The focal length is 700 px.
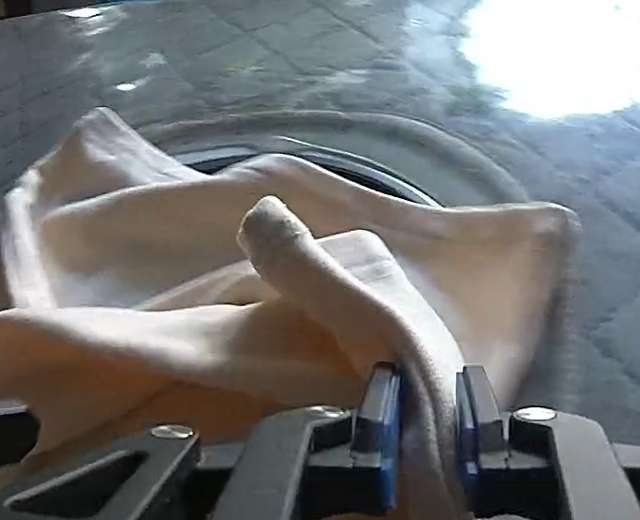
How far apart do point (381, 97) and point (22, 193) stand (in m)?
0.196

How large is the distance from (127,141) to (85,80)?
13.8 centimetres

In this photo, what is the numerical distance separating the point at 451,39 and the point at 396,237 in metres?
0.180

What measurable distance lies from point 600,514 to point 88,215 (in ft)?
0.949

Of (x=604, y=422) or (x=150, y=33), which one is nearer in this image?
(x=604, y=422)

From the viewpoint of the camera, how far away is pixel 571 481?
0.247 feet

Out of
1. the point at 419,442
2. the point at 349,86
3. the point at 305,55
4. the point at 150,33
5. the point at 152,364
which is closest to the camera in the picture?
the point at 419,442

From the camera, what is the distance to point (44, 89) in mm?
474

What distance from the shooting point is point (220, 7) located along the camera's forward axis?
1.694 feet

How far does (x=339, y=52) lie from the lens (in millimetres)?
410

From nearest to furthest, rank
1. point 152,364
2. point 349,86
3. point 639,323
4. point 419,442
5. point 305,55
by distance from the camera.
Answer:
point 419,442, point 152,364, point 639,323, point 349,86, point 305,55

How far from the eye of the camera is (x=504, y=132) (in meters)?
0.314

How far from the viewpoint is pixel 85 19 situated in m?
0.575

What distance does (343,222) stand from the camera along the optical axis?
0.935 ft

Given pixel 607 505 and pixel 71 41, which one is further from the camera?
pixel 71 41

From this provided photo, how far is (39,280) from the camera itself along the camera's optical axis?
28.7 cm

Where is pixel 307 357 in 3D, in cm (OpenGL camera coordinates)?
(-0.3, -2.4, -17.5)

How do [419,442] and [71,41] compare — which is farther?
[71,41]

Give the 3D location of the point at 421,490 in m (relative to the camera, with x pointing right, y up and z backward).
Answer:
(0.020, -0.049, -0.141)

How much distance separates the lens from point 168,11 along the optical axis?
53.2cm

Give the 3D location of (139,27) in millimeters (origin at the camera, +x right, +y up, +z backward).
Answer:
(-148, 180, -521)

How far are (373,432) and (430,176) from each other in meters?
0.217
